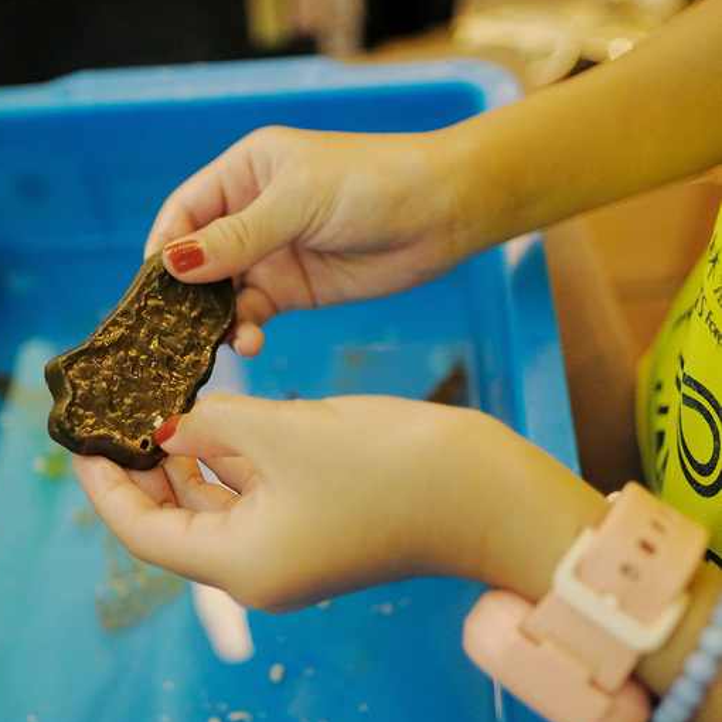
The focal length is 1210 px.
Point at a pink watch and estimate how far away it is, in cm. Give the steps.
Pixel: (595, 622)
Edge pixels: (528, 705), (675, 511)
Apparent span = sqrt((675 - 528)^2 + (705 - 511)^2) = 243 px
True span: about 6.5 cm
Distance from the camera = focal length * true span / apparent span = 1210 * 6.5 / 243 = 32.4 cm
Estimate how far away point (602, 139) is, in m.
0.421
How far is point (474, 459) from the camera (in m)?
0.339
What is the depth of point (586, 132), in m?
0.422
